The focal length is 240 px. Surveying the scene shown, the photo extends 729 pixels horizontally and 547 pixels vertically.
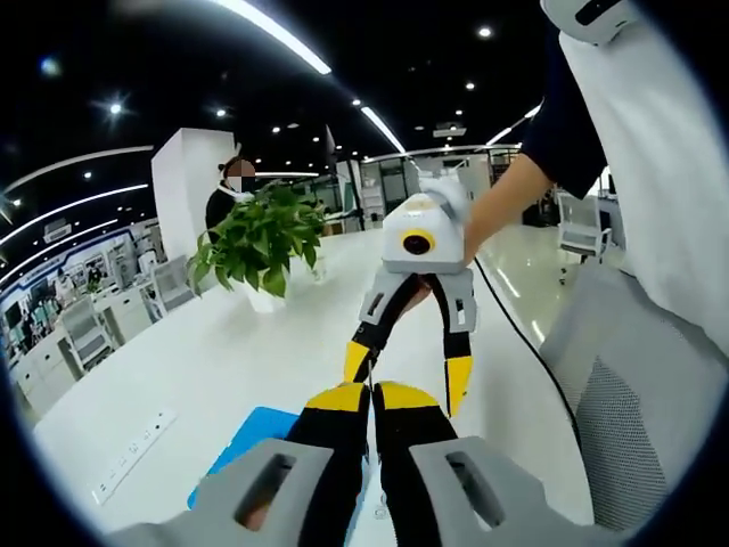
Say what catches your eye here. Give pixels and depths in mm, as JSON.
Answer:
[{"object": "leafy potted plant", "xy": [256, 239], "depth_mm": 482}]

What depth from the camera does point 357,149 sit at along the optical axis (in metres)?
5.119

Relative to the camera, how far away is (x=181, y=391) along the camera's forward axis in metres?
0.316

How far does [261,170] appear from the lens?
14.493 feet

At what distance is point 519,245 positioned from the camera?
355.2 cm

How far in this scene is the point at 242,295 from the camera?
0.814 meters

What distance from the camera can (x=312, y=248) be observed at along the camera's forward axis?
0.624 m

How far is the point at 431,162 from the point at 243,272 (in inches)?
224.98

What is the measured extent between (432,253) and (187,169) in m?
3.446

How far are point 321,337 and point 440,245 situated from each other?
0.353 m

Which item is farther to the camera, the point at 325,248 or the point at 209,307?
the point at 325,248

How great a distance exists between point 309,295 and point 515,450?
0.646 m

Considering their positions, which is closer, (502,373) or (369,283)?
(502,373)

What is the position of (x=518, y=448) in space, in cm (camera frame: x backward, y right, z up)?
(-16.8, 15.9, -18.5)

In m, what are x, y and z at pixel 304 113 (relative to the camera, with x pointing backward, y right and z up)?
(-3.291, -1.094, 2.717)

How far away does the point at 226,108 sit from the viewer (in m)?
2.346

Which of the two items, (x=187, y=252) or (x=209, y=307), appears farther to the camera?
(x=187, y=252)

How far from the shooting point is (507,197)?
256 millimetres
